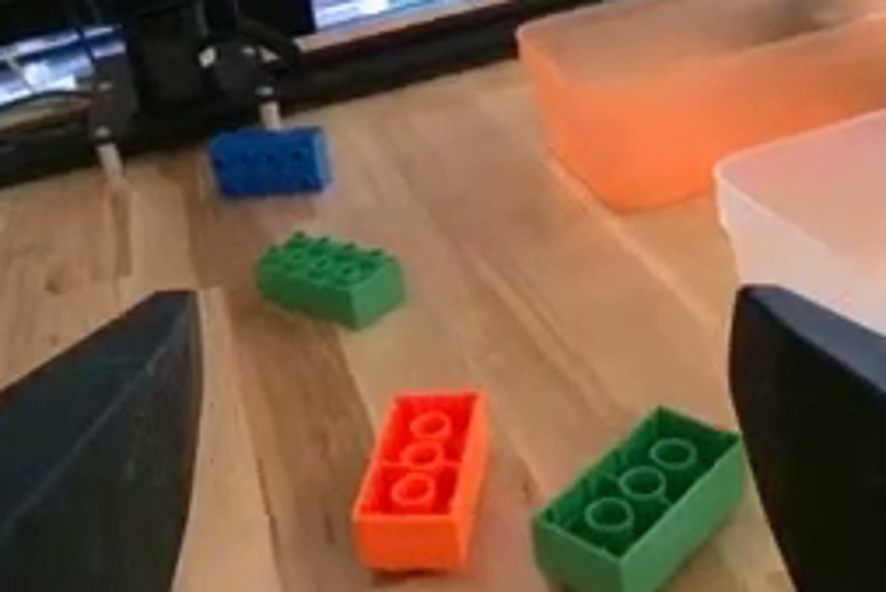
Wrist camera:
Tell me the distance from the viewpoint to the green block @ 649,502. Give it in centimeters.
approx. 32 cm

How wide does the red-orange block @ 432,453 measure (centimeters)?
approx. 4 cm

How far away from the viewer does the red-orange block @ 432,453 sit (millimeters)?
approx. 366 mm

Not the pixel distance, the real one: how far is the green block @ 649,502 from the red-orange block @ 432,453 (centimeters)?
approx. 7 cm

